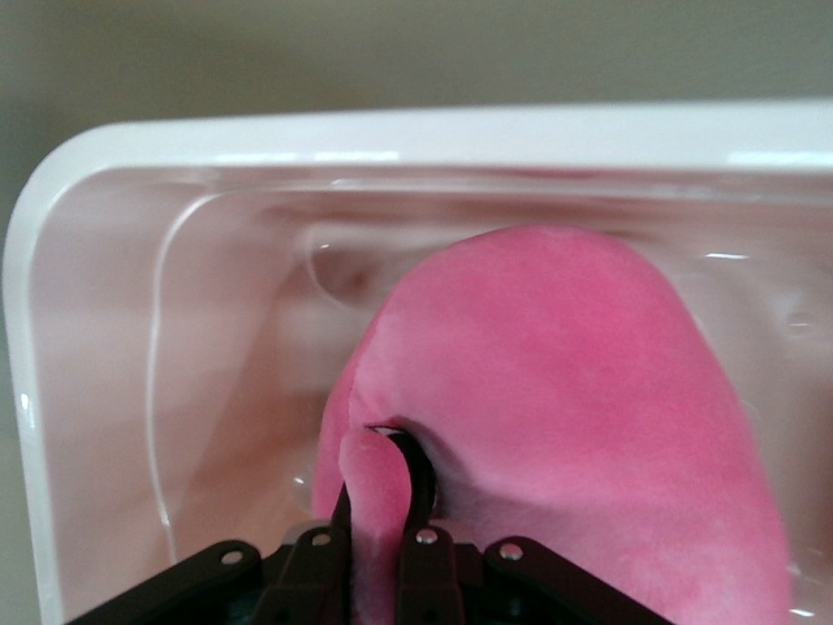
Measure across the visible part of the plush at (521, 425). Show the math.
Actual size ≈ 15.7 cm
Edges: (323, 425), (749, 425)
Size in pixels = 749 − 323 = 426 px
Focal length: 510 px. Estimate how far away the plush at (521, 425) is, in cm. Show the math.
Depth = focal length × actual size / size in pixels = 510 × 15.7 / 426 = 18.8 cm
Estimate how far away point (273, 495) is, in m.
0.288
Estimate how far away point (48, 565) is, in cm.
18.6
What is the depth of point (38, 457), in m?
0.177
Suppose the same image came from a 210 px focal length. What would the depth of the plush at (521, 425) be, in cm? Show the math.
Depth = focal length × actual size / size in pixels = 210 × 15.7 / 426 = 7.7 cm
